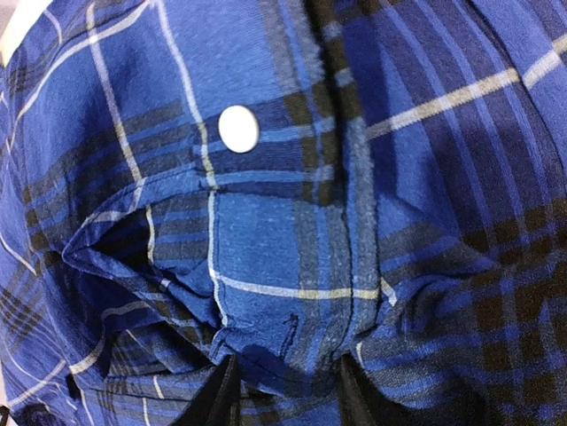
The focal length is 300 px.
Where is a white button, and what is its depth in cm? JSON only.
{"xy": [239, 130], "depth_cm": 7.9}
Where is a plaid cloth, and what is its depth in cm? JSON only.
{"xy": [386, 231], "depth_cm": 7.7}
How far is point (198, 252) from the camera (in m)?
0.098
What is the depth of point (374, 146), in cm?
8.0
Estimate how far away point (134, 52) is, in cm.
8.6
